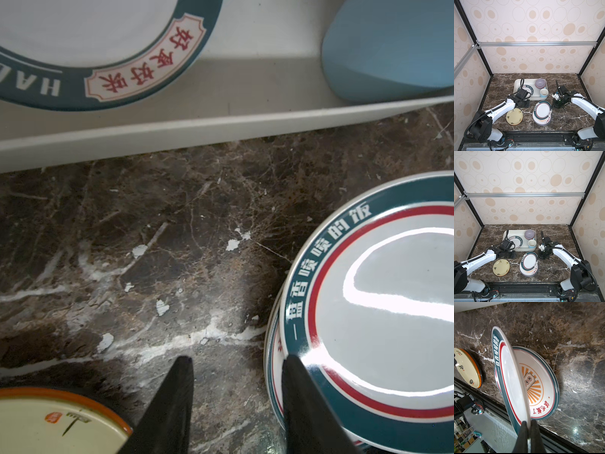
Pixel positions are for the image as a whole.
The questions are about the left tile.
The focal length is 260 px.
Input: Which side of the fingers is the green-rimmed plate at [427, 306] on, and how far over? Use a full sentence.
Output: The left/right gap between the gripper fingers and the green-rimmed plate at [427, 306] measures 13.5cm right.
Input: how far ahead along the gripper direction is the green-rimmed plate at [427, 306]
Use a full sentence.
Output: For the fingertips to be even with the green-rimmed plate at [427, 306], the arm must advance 7.2cm.
